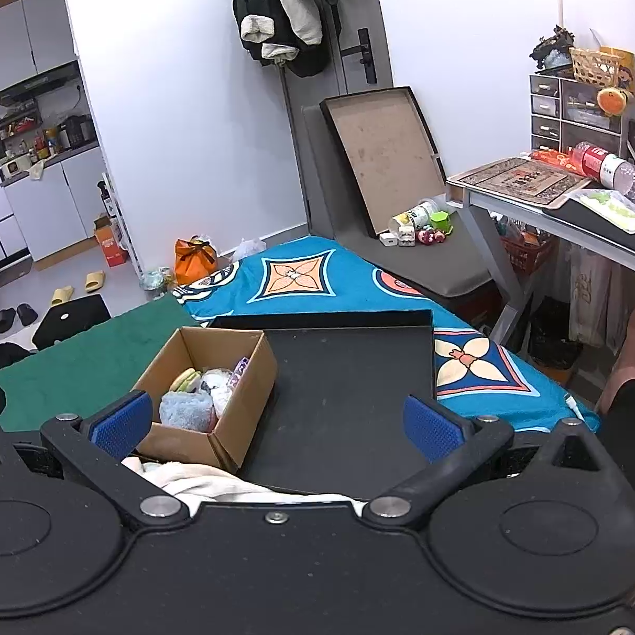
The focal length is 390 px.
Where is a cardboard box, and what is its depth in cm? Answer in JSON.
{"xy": [237, 426], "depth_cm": 45.5}
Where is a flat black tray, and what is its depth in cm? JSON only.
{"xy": [350, 373], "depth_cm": 57.8}
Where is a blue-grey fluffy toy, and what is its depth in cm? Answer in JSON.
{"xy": [186, 408], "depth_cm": 46.3}
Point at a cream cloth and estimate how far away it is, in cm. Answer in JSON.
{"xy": [208, 483], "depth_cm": 38.7}
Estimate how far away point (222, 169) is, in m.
1.76
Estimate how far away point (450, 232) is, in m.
0.95
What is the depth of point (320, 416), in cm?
52.3
